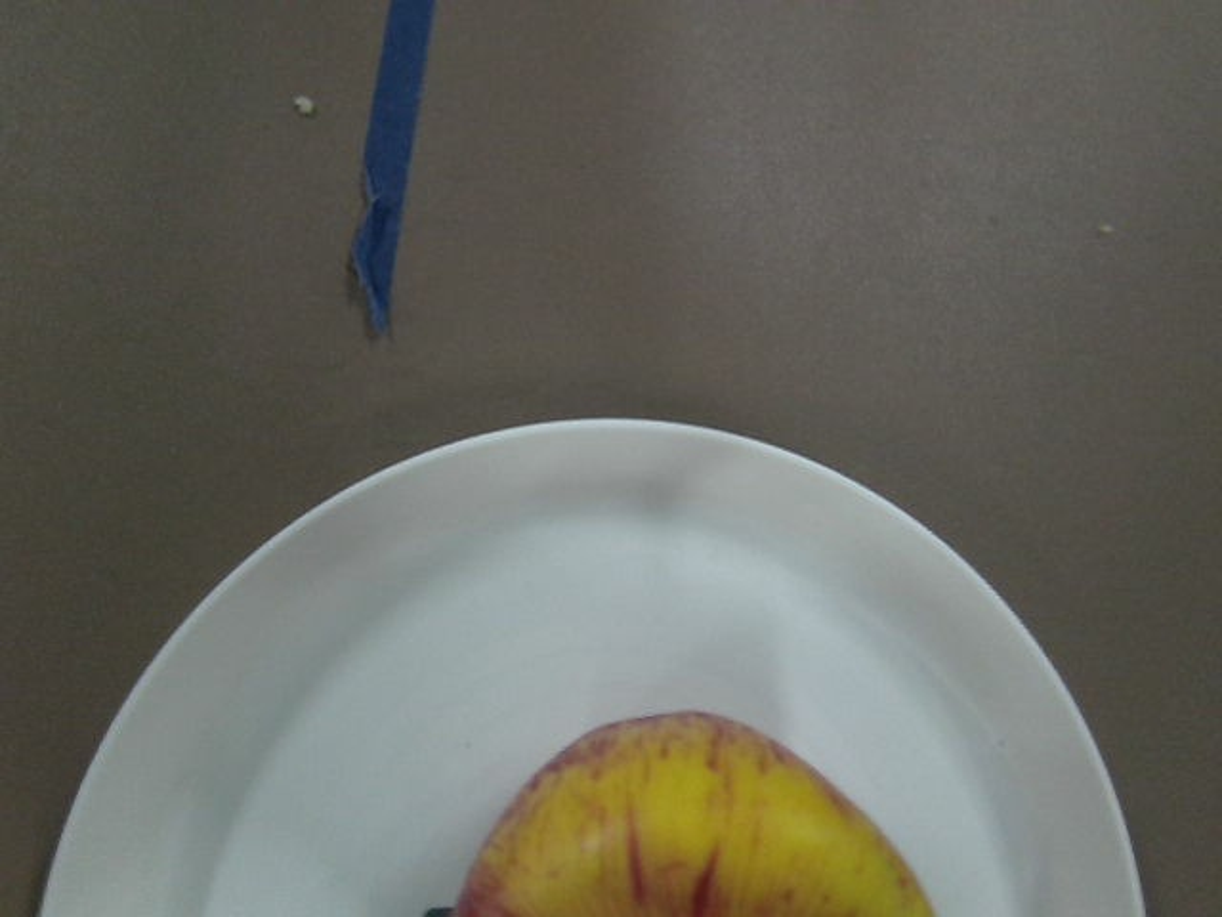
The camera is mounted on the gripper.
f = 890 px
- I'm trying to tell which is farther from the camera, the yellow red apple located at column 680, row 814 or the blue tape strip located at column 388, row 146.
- The blue tape strip
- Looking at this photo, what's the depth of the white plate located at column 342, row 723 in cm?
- 16.1 cm
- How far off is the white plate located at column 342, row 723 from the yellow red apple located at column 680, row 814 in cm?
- 6.5 cm
